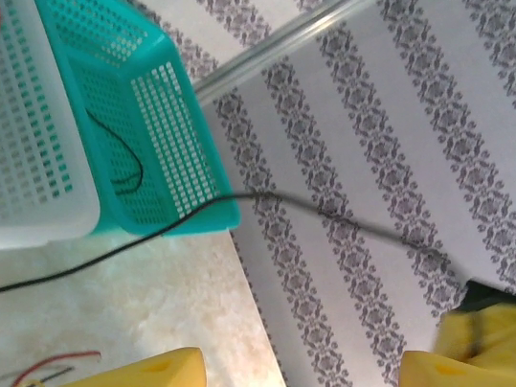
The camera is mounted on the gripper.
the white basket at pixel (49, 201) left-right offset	23.4cm to the left
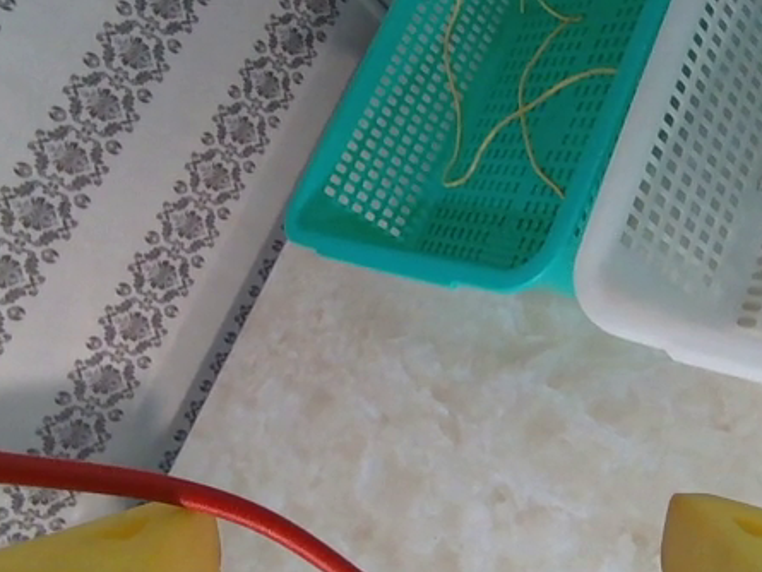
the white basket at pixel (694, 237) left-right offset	14.4cm to the right
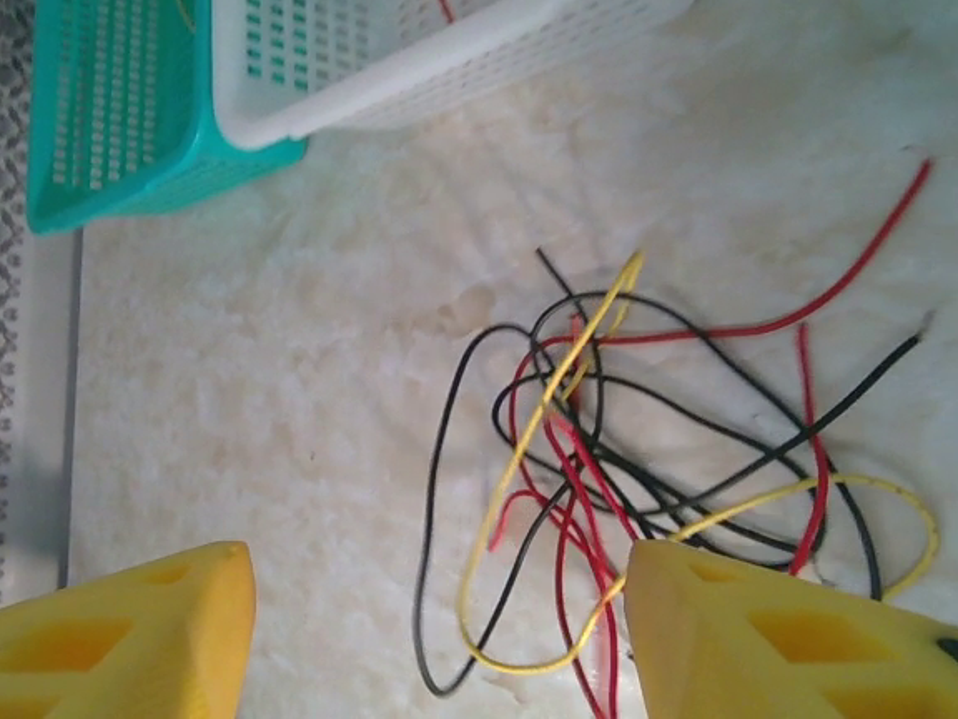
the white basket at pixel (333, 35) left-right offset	6.1cm to the left
